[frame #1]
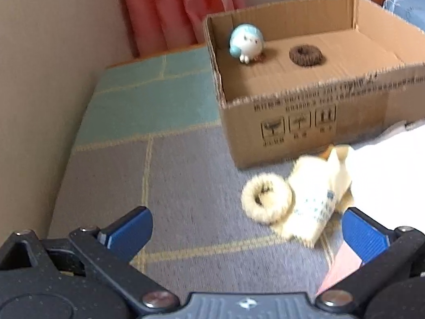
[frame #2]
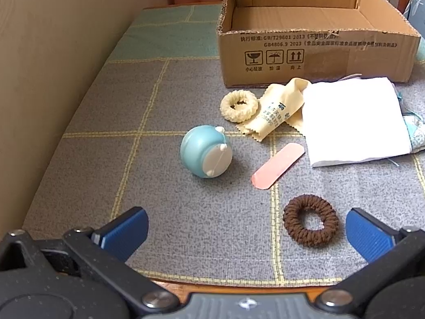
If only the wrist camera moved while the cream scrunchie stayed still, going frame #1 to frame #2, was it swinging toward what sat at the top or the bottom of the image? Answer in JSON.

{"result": "the bottom"}

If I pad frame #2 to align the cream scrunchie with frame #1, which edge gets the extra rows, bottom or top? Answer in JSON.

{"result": "top"}

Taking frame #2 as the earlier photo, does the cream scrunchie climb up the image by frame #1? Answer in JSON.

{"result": "no"}

